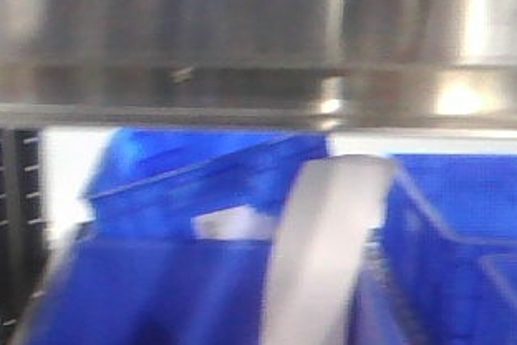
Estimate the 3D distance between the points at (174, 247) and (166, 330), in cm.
10.7
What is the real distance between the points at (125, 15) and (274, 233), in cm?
67.8
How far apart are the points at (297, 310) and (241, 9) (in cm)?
65.6
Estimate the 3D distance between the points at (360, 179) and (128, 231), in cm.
29.4
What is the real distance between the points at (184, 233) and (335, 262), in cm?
20.0
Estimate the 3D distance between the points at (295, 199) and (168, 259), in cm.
17.0
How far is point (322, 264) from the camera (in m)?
0.936
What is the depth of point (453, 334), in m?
1.066
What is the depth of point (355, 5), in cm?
36.7
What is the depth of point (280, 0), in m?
0.369
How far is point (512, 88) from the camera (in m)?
0.401
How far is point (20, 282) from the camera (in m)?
1.354
